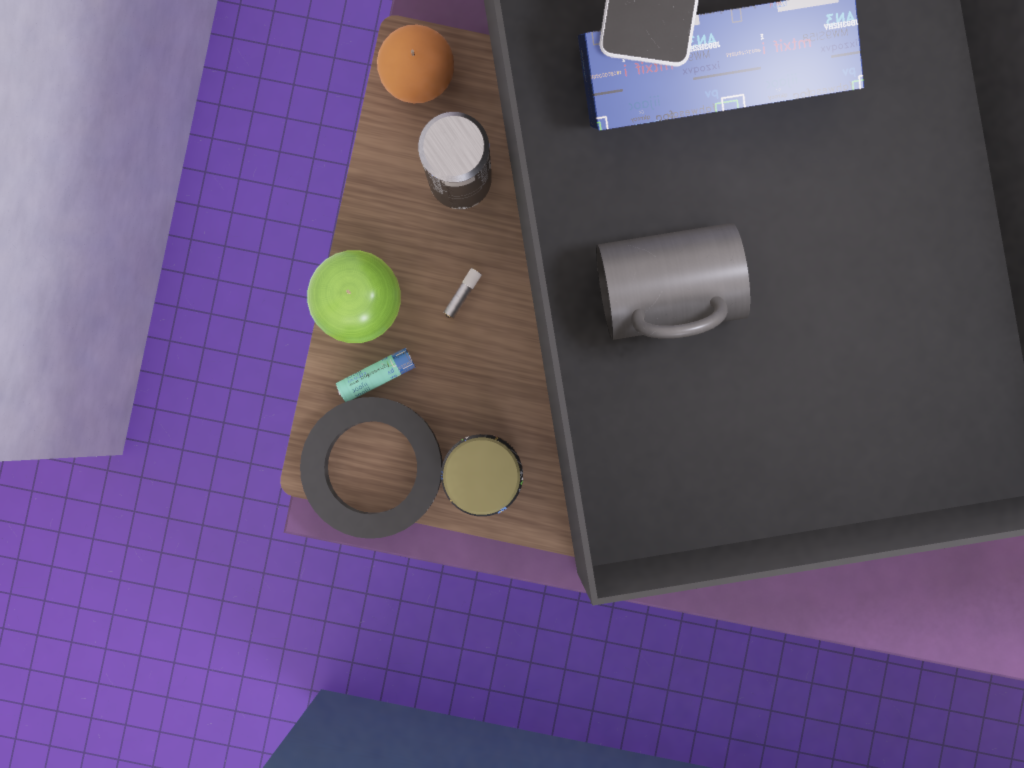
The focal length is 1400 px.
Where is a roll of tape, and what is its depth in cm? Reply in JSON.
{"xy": [322, 484], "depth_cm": 114.1}
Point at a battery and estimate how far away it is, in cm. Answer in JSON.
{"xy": [462, 293], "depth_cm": 116.1}
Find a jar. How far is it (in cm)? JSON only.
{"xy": [482, 475], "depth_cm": 105.3}
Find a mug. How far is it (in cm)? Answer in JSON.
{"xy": [673, 282], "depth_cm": 109.2}
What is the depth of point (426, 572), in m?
1.851
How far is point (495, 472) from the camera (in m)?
1.053
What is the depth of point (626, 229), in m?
1.171
